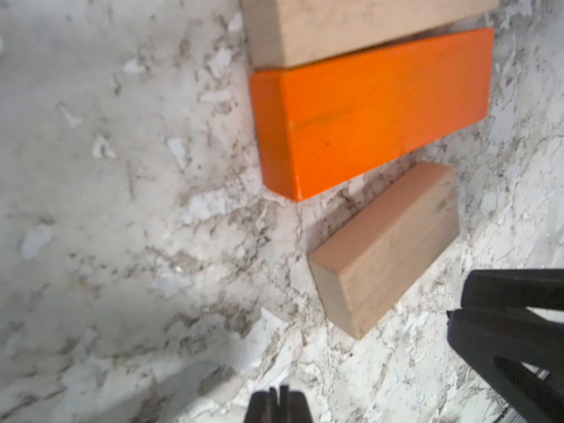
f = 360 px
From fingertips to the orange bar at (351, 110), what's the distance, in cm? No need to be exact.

8cm.

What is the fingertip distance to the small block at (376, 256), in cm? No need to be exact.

5cm.

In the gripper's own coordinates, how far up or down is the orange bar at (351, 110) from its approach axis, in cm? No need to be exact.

Up by 7cm.

